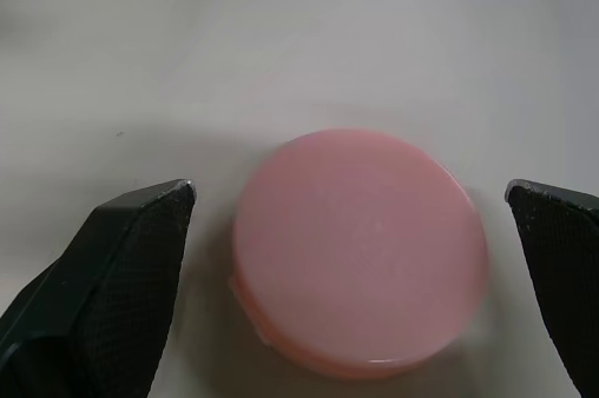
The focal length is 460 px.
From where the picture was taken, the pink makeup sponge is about 96 mm away.
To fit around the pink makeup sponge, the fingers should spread 53 mm.
